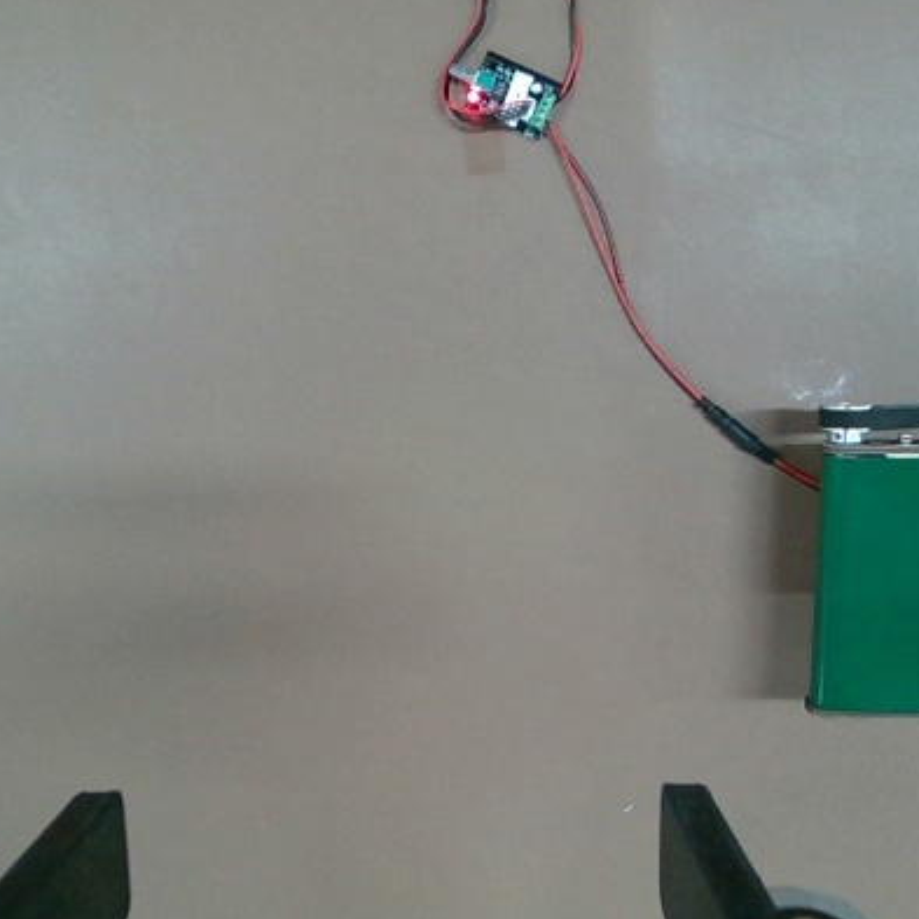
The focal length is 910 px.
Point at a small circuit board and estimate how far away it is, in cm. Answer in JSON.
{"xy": [520, 94], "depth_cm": 52.9}
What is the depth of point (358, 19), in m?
0.54
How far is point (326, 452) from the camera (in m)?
0.58
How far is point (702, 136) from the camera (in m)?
0.54
